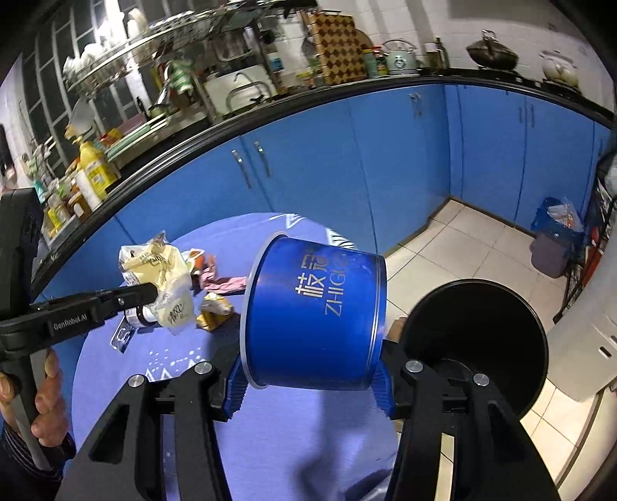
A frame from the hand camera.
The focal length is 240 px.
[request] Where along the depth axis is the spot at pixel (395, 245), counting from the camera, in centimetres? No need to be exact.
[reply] Looks like 110 cm.
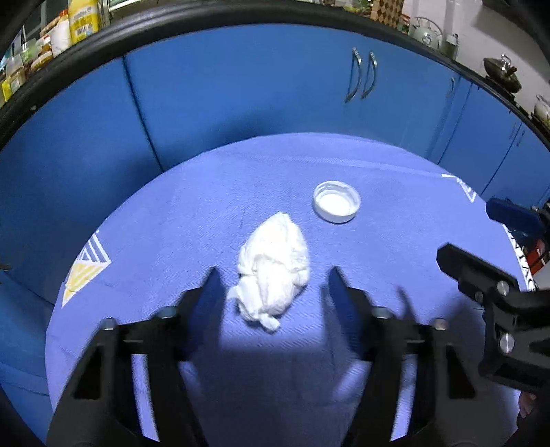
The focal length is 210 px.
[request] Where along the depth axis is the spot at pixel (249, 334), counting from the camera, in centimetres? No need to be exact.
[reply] Looks like 11 cm.
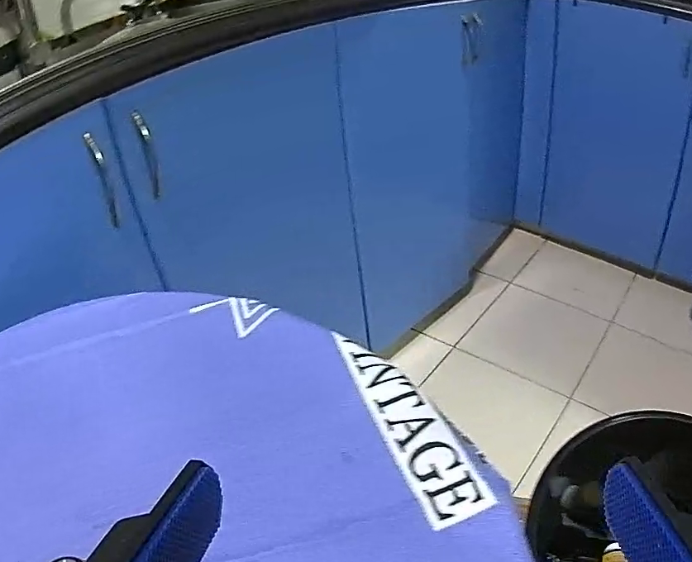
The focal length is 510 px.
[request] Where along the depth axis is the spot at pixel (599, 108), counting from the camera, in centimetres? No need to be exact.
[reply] Looks like 115 cm.
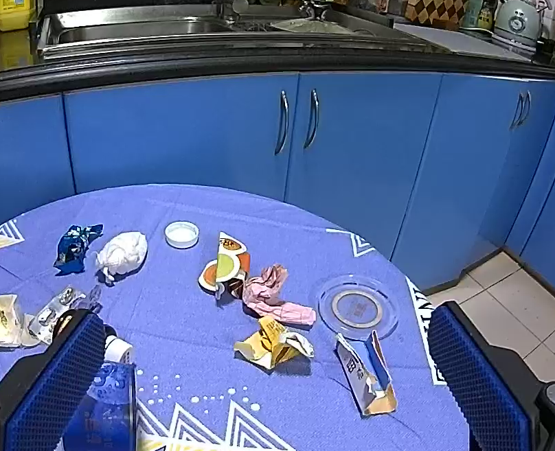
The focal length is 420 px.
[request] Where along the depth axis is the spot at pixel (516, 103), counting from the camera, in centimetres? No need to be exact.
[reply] Looks like 101 cm.
